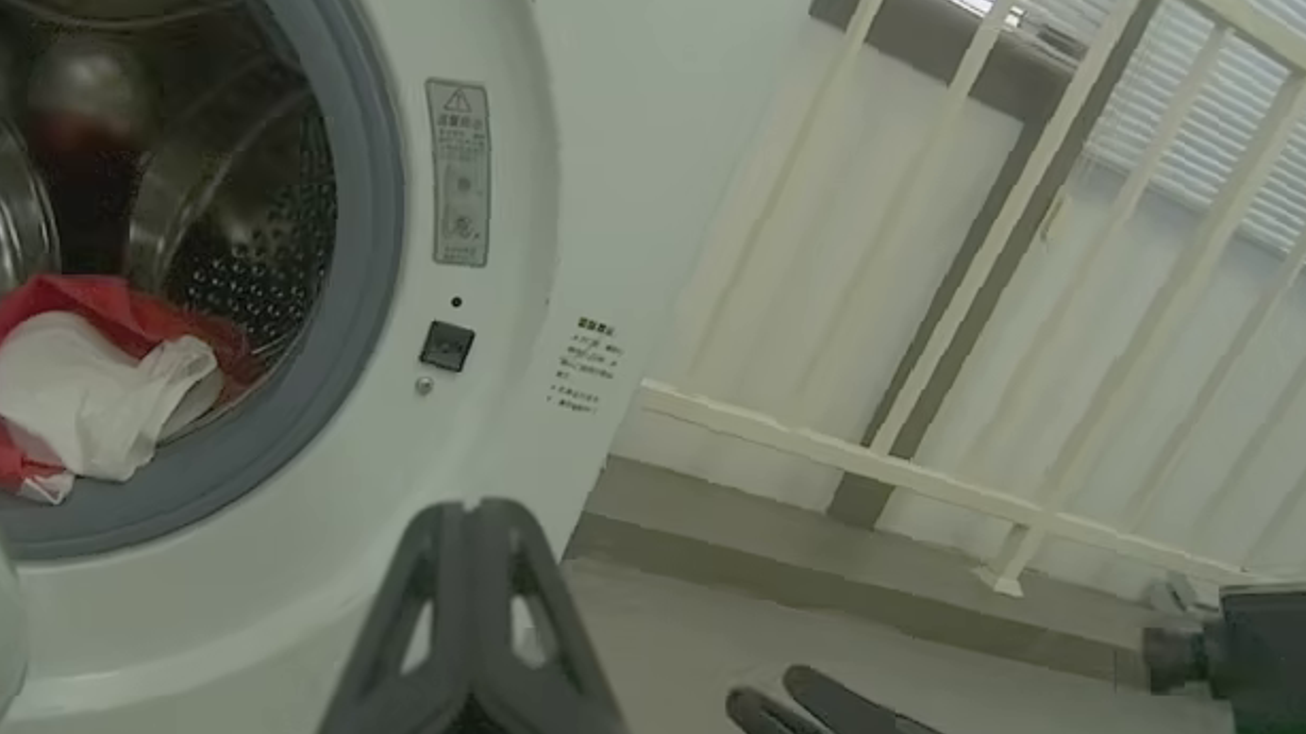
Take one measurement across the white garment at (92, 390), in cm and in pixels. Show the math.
Real span ≈ 10.5 cm
Edges: (12, 433), (192, 337)
Span in the image = sqrt((192 - 12)^2 + (433 - 337)^2) = 204 px
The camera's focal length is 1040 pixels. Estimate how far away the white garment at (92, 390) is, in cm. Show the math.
Depth = focal length * real span / span in the image = 1040 * 10.5 / 204 = 53.5 cm
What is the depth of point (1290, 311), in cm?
176.3
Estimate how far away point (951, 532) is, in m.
1.957
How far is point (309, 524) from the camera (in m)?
0.518
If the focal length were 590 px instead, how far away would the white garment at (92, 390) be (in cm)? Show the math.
Depth = focal length * real span / span in the image = 590 * 10.5 / 204 = 30.4 cm
